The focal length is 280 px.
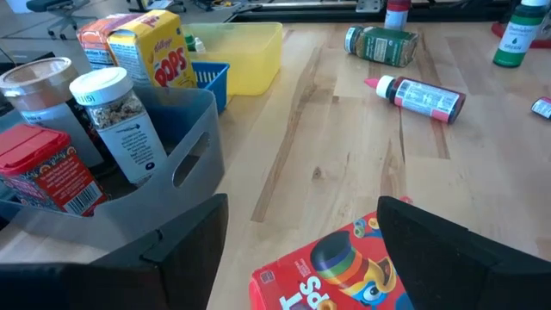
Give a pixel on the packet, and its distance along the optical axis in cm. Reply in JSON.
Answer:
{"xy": [339, 271], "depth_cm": 16.1}

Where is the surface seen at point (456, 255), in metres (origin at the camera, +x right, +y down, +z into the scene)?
(0.043, 0.023, 0.066)

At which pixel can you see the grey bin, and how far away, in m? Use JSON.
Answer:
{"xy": [129, 214], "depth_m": 0.176}

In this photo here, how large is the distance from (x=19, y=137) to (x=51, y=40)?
14.496 feet

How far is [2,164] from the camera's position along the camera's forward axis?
0.633 feet

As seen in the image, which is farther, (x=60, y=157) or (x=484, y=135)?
(x=484, y=135)

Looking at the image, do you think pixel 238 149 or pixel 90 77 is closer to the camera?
pixel 90 77

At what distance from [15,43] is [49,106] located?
4.64m

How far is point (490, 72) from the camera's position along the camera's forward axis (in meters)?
0.40

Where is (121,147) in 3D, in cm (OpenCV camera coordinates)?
(-13.7, -0.9, 24.3)

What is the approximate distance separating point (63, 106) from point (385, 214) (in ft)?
0.90

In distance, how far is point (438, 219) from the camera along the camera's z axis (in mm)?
83

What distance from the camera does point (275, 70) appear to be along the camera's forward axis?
0.44m

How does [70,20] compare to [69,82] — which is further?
[70,20]

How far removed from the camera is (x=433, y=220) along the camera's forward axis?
0.267 ft

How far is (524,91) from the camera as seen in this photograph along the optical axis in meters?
0.35

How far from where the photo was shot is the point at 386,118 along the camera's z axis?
13.29 inches

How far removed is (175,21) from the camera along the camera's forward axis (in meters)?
0.31

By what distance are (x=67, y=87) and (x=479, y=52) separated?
563mm
